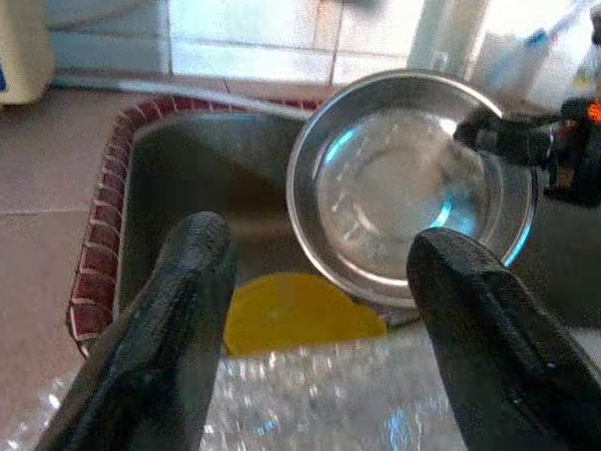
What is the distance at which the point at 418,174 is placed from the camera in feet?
1.00

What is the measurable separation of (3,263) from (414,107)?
272mm

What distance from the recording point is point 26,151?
0.27 metres

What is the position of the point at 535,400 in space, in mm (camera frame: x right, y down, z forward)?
(34, 25, 58)

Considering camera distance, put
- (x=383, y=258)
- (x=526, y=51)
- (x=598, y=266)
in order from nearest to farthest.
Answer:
(x=383, y=258)
(x=598, y=266)
(x=526, y=51)

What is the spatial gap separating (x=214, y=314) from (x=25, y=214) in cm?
19.8

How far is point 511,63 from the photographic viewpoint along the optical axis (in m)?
0.47

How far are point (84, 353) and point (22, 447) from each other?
0.06 metres

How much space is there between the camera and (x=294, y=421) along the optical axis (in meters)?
0.12

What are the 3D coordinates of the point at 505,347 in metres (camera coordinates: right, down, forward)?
(0.032, 0.019, 0.063)

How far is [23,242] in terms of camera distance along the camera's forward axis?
0.20 metres

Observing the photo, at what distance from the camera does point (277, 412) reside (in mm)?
123

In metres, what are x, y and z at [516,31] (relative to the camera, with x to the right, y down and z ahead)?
(0.259, -0.233, 0.488)

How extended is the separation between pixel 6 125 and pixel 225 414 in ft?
0.95

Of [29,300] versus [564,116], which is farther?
[564,116]

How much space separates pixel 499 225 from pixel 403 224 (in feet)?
0.21

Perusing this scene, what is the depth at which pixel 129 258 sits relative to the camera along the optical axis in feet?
0.79

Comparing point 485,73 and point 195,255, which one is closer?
point 195,255

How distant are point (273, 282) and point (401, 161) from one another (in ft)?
0.46

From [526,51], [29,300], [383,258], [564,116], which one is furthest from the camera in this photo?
[526,51]

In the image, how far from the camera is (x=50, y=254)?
20.1 centimetres

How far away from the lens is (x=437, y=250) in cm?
8.9

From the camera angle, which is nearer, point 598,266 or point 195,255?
point 195,255
